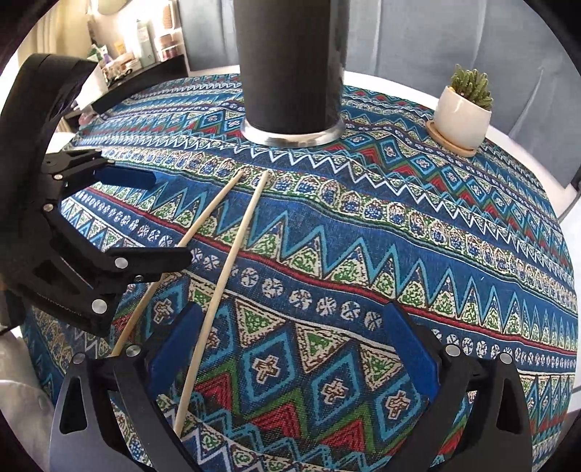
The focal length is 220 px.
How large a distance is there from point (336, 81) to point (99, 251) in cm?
21.7

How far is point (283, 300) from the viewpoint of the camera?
0.399ft

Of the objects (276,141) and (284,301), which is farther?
(276,141)

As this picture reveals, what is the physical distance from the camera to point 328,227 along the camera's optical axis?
0.149 meters

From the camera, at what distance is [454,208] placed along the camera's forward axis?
0.158 metres

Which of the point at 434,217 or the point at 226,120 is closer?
the point at 434,217

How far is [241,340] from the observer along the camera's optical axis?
4.27 inches

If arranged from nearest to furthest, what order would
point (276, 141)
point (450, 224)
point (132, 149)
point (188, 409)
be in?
point (188, 409)
point (450, 224)
point (276, 141)
point (132, 149)

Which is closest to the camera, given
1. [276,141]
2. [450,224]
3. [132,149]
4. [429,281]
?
[429,281]

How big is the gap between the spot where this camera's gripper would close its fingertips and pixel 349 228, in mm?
63

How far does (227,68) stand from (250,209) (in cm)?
59.8

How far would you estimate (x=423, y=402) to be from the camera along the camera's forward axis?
8.2 centimetres

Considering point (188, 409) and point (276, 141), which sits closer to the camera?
point (188, 409)

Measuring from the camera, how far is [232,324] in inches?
4.45

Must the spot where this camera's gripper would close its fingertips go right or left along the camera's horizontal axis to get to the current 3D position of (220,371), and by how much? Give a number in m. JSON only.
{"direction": "left", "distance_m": 0.037}

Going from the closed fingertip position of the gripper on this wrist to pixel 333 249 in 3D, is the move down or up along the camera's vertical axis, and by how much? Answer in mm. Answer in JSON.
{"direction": "up", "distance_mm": 31}

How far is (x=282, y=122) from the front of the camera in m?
0.189

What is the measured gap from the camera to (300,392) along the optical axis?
92 millimetres

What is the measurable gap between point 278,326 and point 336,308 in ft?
0.108

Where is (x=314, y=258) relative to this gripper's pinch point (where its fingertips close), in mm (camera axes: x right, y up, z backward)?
(14, 26, -7)

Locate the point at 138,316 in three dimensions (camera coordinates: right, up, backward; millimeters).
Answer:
(-96, -47, -112)

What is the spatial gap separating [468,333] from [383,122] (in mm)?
248

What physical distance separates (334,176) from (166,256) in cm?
13.5

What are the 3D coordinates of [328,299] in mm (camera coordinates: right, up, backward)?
(21, -32, -120)

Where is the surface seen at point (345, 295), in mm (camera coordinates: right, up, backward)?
(31, -30, -121)

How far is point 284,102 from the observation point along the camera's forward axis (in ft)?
0.562

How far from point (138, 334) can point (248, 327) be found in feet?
0.237
